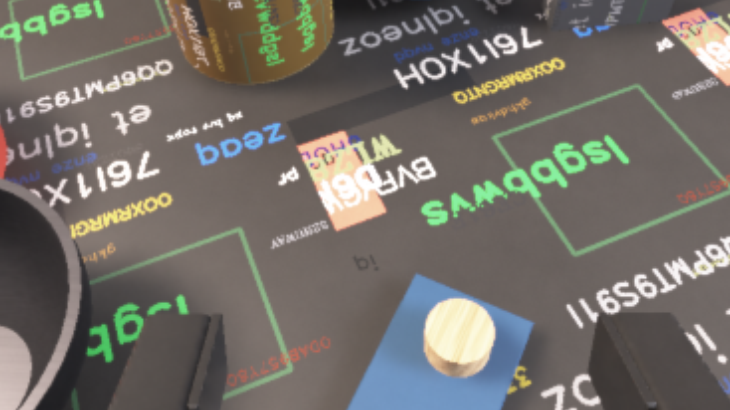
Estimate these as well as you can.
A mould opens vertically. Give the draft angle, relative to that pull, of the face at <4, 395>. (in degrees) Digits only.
90
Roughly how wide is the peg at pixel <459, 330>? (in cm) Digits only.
2.2
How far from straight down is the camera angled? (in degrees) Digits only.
34
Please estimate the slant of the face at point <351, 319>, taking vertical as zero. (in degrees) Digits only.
90
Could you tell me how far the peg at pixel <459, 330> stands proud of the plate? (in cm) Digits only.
1.2
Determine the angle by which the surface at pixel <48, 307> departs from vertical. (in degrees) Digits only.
48
